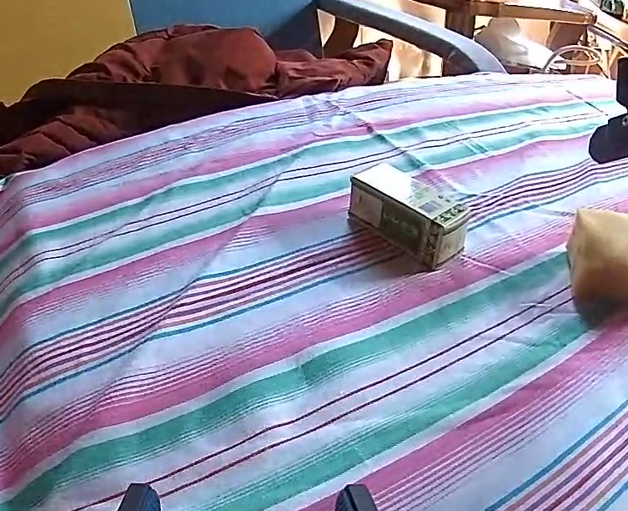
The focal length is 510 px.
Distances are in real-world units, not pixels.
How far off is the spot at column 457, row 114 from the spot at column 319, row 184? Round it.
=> 20cm.
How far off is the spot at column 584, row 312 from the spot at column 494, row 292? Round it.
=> 6cm.
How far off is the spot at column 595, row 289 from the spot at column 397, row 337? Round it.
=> 13cm.
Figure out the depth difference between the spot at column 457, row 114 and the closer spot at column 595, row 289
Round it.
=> 20cm.
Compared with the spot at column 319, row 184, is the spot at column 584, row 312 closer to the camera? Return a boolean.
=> True
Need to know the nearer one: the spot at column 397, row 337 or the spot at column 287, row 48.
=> The spot at column 397, row 337.
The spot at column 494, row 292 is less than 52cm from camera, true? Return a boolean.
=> True
